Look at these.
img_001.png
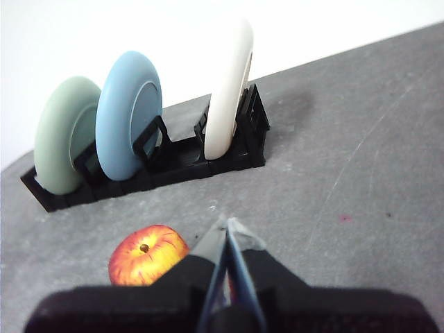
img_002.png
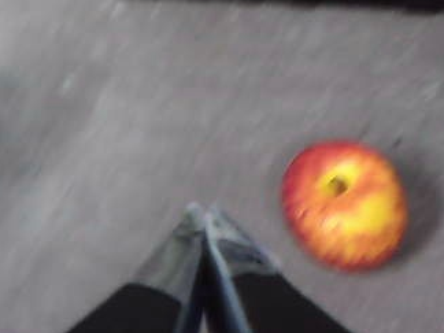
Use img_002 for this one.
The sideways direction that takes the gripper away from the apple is left.
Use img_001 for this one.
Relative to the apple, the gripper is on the right.
